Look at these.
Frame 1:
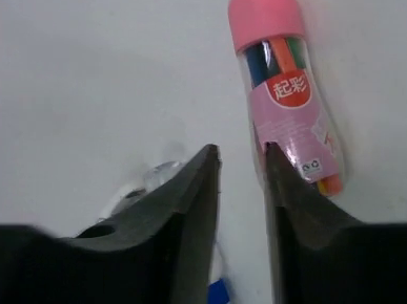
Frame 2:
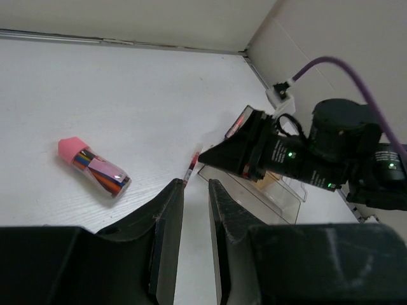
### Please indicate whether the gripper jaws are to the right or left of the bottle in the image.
Right.

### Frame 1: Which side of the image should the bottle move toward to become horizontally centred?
Left.

